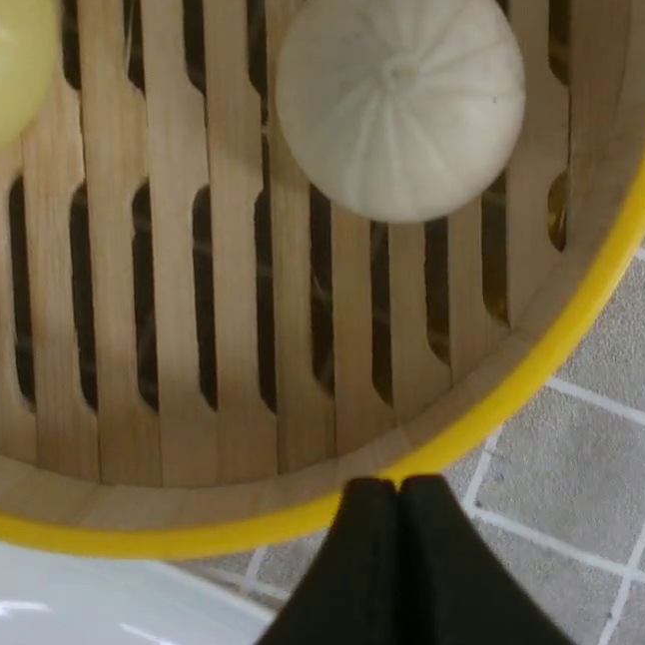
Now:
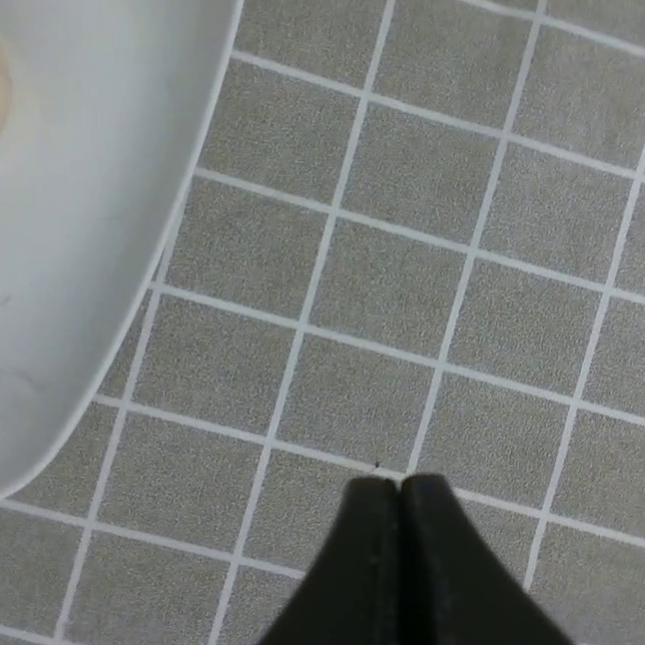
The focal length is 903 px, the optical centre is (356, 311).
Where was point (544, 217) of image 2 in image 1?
out of view
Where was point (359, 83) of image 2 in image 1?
out of view
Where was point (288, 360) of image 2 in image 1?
out of view
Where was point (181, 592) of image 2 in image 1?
out of view
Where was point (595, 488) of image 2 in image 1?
out of view
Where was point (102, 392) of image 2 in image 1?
out of view
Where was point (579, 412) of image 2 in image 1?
out of view
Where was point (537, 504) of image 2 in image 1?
out of view
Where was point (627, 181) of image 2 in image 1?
out of view
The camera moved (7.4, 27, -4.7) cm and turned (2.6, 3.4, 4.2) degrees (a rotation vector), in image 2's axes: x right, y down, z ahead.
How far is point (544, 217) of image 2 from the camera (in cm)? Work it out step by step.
Match in image 1: out of view, so can't triangulate
Depth by eye ≈ 31.1 cm
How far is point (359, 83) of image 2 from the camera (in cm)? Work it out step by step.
Match in image 1: out of view, so can't triangulate
Depth by eye ≈ 30.5 cm
